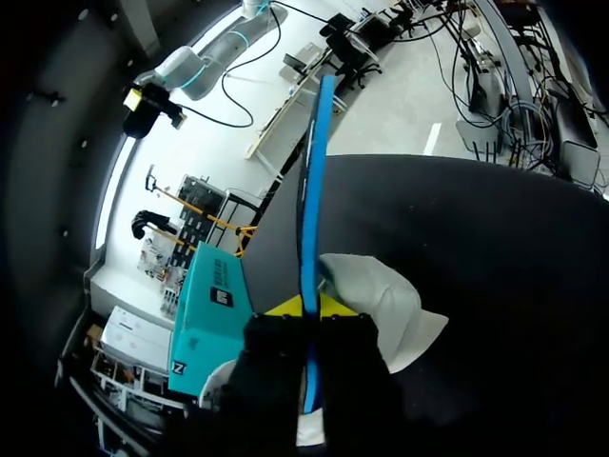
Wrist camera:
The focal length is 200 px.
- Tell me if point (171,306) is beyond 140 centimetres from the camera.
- yes
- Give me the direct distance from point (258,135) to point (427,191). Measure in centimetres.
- I'd say 290.4 centimetres.
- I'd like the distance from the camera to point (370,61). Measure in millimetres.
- Its depth is about 2531 millimetres.
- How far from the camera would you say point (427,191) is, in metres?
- 0.206 metres or so.
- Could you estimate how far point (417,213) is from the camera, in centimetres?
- 20.7 centimetres or so.
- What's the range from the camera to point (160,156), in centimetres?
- It's about 227.1 centimetres away.
